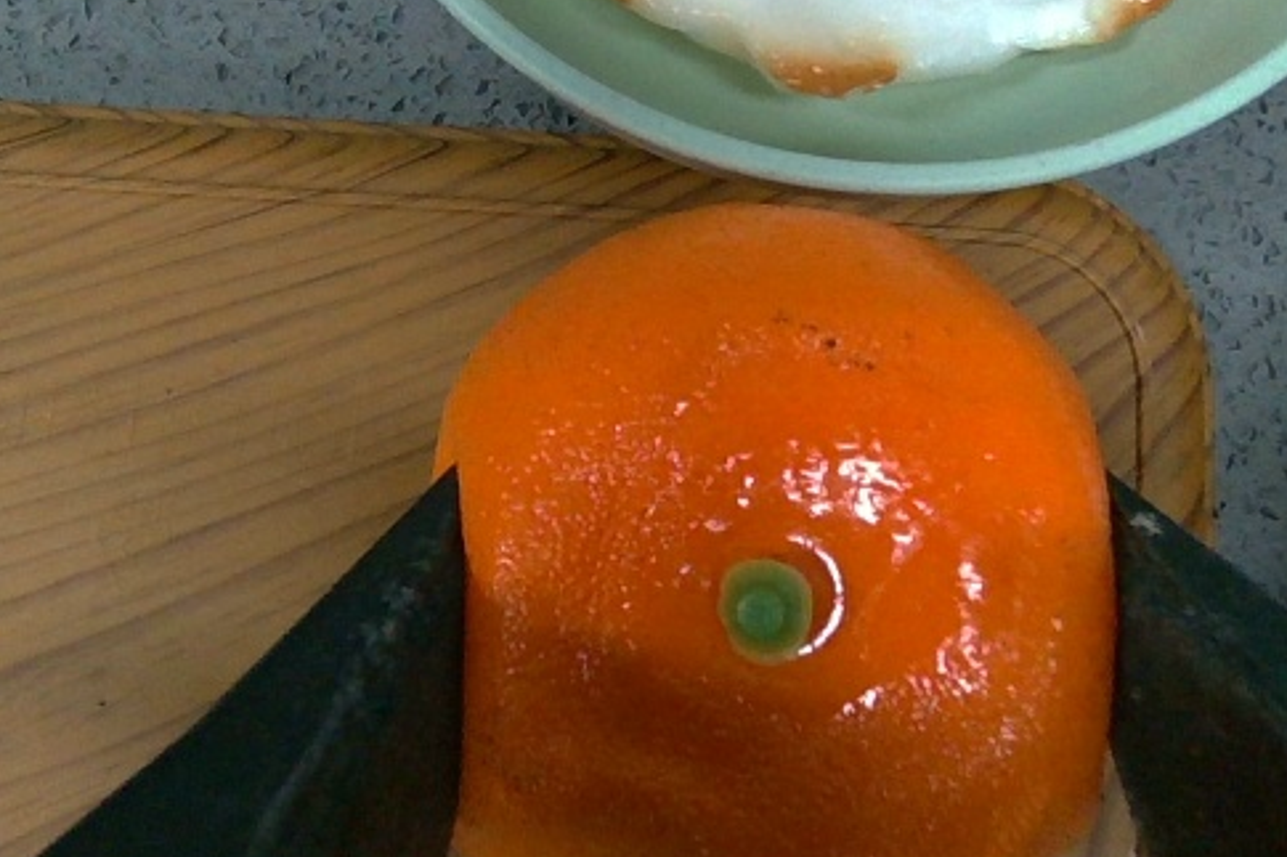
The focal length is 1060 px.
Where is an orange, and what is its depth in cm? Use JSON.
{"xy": [789, 529], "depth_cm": 8.1}
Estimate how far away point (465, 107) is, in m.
0.161
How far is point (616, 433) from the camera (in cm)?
8.4
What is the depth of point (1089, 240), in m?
0.147
